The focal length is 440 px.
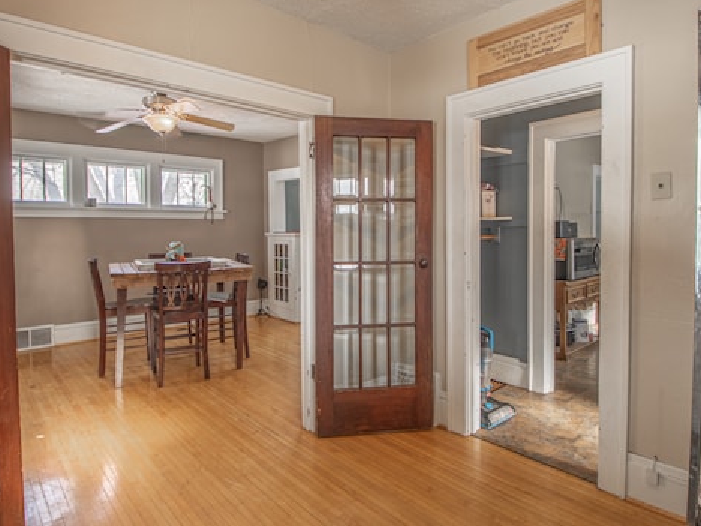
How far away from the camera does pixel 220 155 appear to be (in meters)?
6.19

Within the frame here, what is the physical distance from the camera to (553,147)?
11.2 ft

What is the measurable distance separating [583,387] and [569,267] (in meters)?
1.09

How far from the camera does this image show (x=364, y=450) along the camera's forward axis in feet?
8.71

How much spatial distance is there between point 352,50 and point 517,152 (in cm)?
161

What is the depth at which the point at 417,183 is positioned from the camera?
9.23 ft

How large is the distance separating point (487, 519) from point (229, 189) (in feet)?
17.5

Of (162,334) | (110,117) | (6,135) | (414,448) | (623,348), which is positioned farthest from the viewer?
(110,117)

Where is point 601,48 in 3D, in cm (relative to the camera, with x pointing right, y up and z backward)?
(122, 105, -210)

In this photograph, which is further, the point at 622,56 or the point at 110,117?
the point at 110,117

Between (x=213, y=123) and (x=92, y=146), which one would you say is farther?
(x=92, y=146)

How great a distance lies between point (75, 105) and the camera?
183 inches

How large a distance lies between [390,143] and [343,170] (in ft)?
1.15

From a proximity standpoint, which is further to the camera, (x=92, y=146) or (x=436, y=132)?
(x=92, y=146)

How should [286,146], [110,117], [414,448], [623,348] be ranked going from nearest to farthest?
[623,348] < [414,448] < [110,117] < [286,146]

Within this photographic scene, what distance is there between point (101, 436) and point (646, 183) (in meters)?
3.39

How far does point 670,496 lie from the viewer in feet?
6.62

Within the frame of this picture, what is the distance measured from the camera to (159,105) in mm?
3445

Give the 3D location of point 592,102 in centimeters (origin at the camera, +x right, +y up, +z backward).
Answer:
(180, 119, -321)

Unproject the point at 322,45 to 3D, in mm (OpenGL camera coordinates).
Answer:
(-175, 1389, -2766)

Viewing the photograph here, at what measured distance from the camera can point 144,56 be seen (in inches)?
80.3

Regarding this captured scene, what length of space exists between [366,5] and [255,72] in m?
0.74

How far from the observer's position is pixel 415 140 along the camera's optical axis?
2807mm
